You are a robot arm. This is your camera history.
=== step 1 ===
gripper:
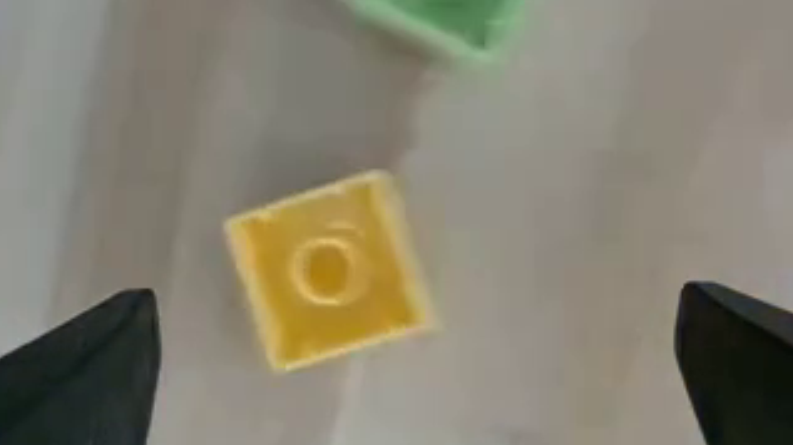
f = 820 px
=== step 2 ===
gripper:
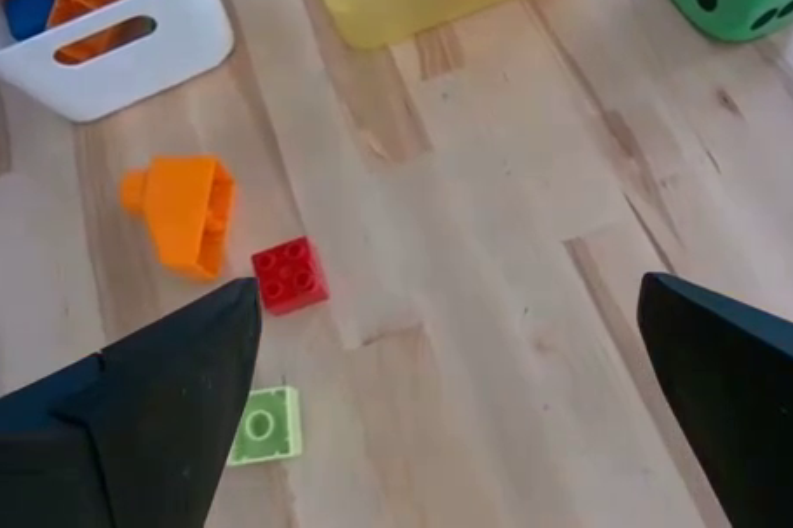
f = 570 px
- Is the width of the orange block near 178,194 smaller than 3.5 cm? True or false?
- false
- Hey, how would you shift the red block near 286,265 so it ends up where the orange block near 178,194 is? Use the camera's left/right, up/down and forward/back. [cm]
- left by 5.9 cm, up by 3.8 cm, forward by 0.6 cm
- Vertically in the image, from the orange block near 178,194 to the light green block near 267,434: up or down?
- down
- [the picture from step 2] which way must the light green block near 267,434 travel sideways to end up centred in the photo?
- right
